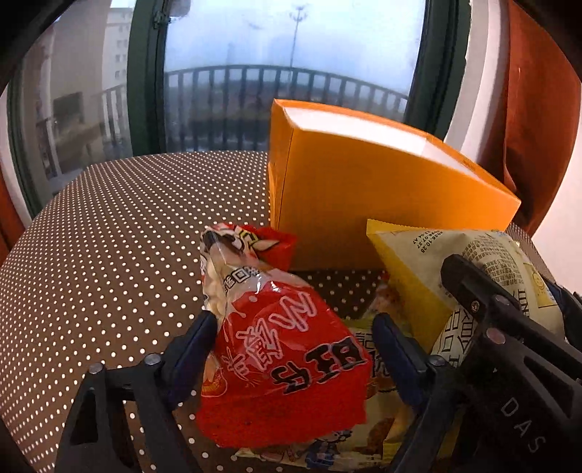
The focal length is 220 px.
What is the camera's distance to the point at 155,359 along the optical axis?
6.6cm

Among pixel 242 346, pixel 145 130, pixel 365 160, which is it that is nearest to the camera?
pixel 242 346

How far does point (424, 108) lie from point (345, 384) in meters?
0.700

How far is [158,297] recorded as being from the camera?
0.158 meters

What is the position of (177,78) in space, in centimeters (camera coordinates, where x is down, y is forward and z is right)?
(-45.5, 38.7, -30.1)

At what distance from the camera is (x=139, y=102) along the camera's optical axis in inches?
13.99

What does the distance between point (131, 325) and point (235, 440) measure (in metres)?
0.119

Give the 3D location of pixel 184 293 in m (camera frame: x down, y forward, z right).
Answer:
(0.032, 0.164, -0.088)

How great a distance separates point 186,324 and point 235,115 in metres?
0.549

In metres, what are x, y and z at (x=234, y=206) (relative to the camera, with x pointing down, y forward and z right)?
(-0.058, 0.265, -0.072)

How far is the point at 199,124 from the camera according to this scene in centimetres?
49.6

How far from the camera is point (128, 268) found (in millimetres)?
169

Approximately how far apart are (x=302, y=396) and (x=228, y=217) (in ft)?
0.691

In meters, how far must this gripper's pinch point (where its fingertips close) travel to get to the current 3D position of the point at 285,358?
0.052

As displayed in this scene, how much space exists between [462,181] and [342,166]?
0.096 metres

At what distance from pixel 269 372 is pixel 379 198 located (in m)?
0.124

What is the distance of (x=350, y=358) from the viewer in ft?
0.262

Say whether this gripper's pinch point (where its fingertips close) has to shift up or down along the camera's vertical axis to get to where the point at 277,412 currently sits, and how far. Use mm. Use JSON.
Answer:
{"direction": "down", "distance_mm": 30}

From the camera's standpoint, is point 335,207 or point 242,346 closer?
point 242,346

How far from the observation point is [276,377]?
7.8 centimetres

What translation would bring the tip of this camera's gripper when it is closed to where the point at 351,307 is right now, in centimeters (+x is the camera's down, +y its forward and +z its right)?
(1.0, 4.8, 4.9)

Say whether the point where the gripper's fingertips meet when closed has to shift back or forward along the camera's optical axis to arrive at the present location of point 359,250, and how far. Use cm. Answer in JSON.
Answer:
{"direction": "forward", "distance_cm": 5.3}

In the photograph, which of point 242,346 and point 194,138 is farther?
point 194,138

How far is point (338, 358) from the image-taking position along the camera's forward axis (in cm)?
7.9

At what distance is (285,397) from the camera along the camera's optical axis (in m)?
0.076

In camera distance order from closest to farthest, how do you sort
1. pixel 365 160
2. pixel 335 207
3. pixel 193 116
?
pixel 365 160 → pixel 335 207 → pixel 193 116
